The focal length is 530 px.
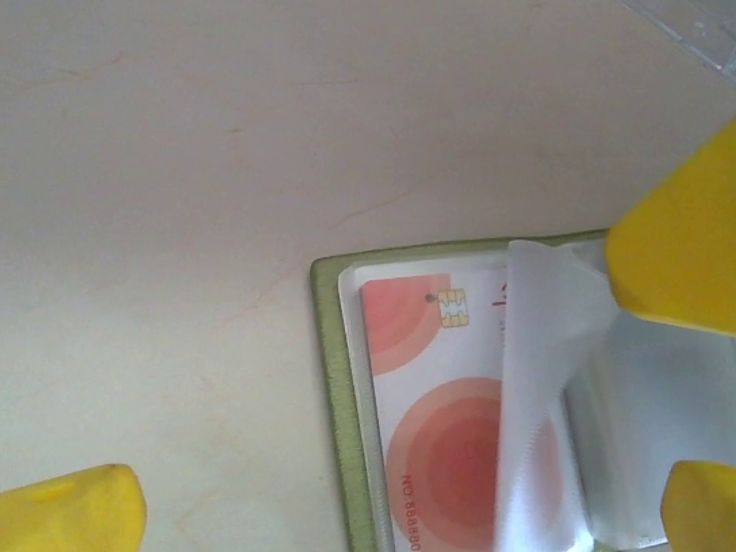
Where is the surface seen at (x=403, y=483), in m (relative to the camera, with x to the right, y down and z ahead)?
(0.010, 0.059, 0.148)

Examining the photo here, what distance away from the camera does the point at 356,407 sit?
156 mm

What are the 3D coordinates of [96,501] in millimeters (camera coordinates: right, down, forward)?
(-42, 35, 83)

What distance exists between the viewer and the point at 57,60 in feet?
0.558

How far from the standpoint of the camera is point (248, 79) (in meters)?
0.179

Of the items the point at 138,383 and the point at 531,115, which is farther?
the point at 531,115

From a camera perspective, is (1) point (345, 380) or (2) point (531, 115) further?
(2) point (531, 115)

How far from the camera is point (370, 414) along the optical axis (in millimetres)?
154

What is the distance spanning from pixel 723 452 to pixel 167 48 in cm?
22.8

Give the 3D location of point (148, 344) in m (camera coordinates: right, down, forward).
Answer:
(-0.063, 0.020, 0.156)

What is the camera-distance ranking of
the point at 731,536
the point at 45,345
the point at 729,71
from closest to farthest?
the point at 731,536, the point at 45,345, the point at 729,71

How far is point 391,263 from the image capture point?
0.165 metres

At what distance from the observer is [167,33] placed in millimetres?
178

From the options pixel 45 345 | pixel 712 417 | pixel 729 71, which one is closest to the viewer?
pixel 45 345

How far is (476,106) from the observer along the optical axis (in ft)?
0.630

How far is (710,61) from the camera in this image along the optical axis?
0.215 metres

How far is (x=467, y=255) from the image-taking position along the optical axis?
0.561ft

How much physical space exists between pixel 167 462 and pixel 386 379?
6.6 cm

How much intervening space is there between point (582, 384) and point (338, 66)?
0.134 metres

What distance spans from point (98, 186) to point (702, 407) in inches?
8.14

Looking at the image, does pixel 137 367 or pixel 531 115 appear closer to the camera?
pixel 137 367

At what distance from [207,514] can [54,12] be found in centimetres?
16.1
